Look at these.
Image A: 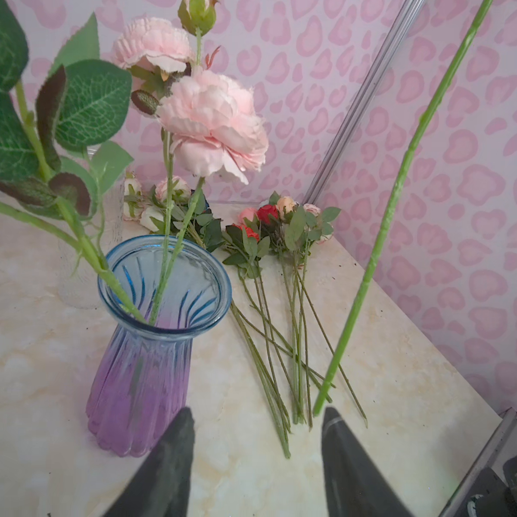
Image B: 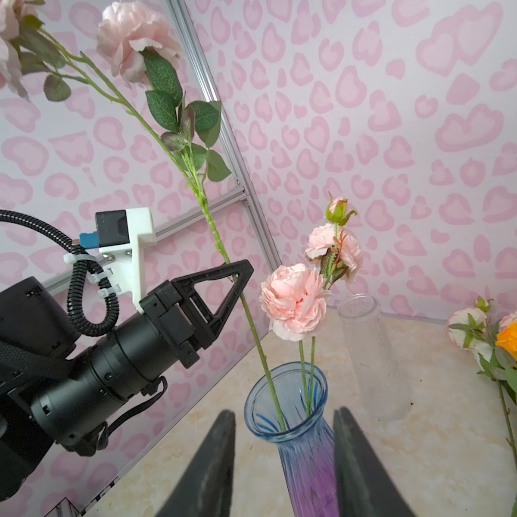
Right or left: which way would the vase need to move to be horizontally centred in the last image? left
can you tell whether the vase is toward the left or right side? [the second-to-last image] left
